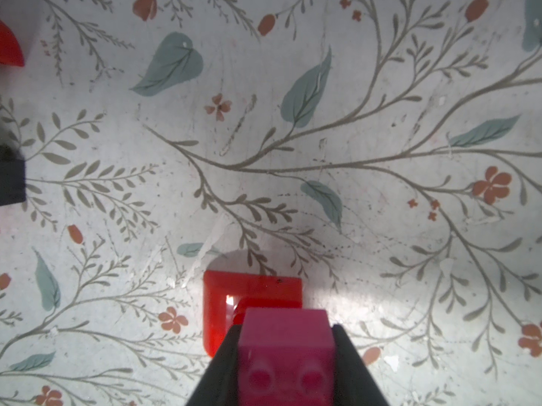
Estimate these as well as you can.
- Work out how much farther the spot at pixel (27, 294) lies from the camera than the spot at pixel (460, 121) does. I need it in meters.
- 0.036 m
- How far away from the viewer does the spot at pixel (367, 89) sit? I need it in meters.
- 0.103 m
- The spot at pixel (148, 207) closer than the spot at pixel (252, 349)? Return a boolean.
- False
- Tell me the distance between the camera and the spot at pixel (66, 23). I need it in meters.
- 0.110 m
